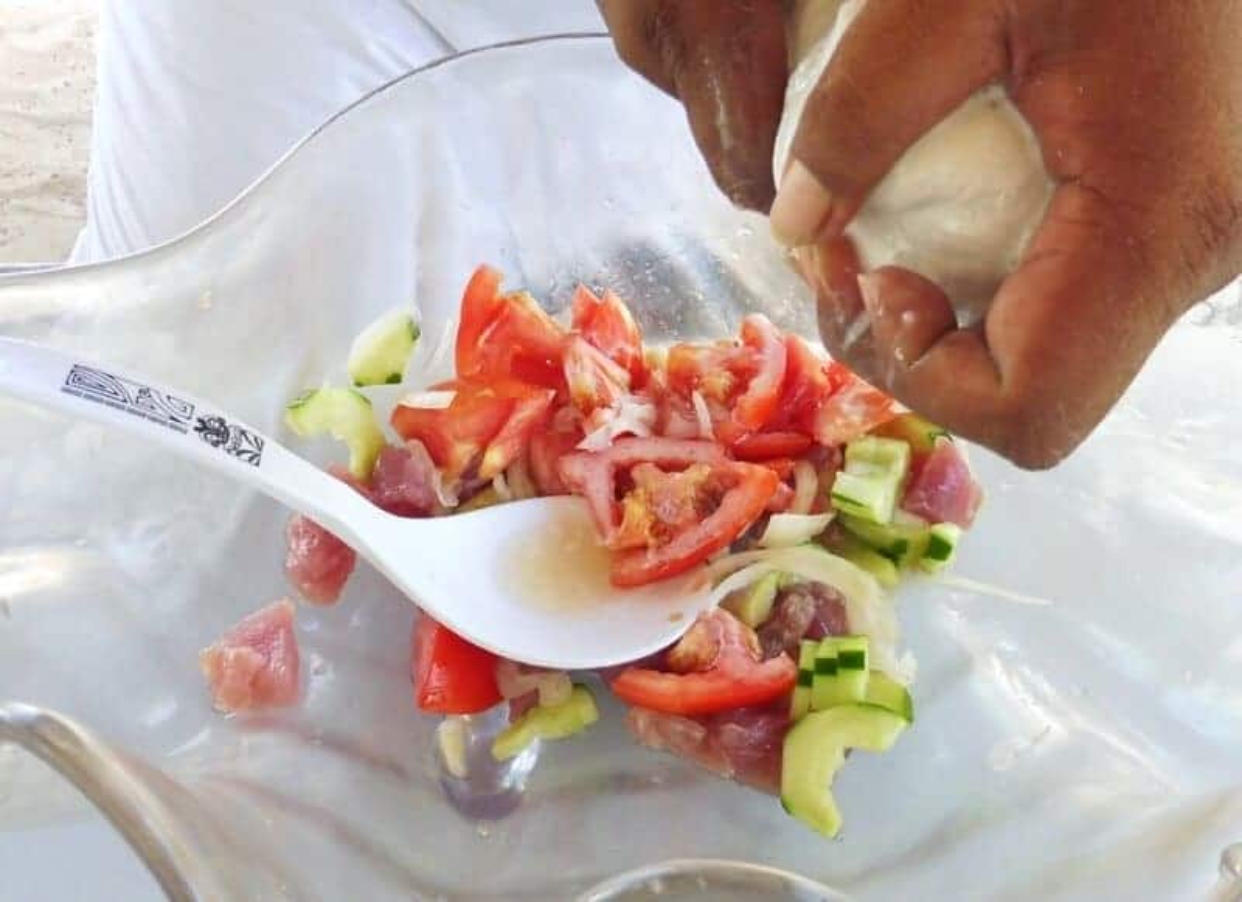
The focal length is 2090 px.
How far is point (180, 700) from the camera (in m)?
0.544
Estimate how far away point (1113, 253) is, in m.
0.406
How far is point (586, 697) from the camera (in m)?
0.566
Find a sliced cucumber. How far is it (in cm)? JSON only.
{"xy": [828, 758], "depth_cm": 54.3}
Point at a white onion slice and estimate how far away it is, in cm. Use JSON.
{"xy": [839, 578], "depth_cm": 58.7}
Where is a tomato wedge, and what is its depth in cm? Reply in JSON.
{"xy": [710, 673], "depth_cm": 56.4}
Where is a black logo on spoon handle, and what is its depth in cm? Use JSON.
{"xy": [163, 410], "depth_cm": 51.4}
